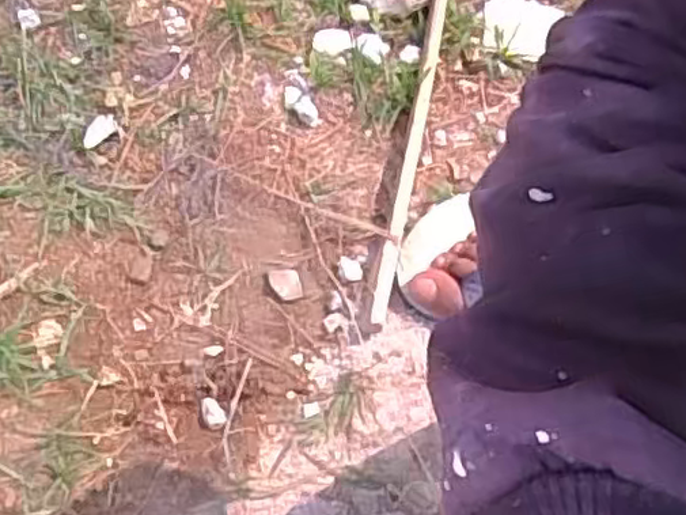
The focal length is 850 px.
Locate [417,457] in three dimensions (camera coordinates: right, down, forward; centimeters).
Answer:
(5.1, 13.9, 61.0)

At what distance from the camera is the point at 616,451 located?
18.4 cm

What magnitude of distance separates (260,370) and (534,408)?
1.483ft

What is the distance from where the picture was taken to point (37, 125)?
2.230 feet

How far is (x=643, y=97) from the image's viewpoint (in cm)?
23.4

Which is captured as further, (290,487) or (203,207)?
(203,207)

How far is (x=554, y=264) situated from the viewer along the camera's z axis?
0.224 meters

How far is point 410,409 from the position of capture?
24.52 inches

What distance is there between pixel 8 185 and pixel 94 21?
0.573 ft

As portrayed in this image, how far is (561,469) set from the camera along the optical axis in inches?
7.65

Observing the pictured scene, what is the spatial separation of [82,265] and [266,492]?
0.727 feet

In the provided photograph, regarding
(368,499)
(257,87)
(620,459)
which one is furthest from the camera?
(257,87)

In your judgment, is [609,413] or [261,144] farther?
[261,144]

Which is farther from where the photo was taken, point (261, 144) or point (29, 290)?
point (261, 144)

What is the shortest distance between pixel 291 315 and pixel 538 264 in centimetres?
43.5

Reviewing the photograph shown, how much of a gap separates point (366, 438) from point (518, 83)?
13.50 inches

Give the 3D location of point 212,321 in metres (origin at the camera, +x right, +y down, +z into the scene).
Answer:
(-0.100, 0.048, 0.643)

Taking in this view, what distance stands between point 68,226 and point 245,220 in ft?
0.458

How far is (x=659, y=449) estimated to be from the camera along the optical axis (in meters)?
0.184

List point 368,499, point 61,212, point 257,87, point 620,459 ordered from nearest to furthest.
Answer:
point 620,459 < point 368,499 < point 61,212 < point 257,87

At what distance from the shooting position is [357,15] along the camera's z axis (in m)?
0.767

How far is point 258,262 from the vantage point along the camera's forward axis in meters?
0.662

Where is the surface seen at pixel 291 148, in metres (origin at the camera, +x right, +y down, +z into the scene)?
(-0.044, -0.091, 0.706)
